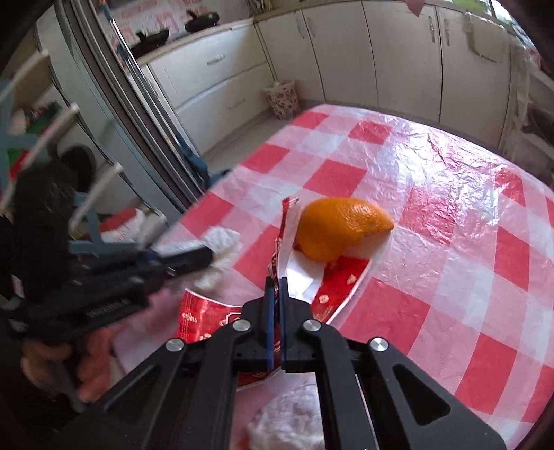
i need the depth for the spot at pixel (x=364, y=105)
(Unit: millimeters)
approx. 1021 millimeters

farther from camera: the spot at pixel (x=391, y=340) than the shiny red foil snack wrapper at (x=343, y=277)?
nope

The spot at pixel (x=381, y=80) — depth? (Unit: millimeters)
approx. 813 millimeters

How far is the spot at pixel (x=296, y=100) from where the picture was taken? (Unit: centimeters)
approx. 122.4 centimeters

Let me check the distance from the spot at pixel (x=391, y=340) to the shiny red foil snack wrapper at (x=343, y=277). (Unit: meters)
approx. 0.061 meters

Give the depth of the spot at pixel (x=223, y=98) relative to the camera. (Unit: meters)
approx. 1.061 meters

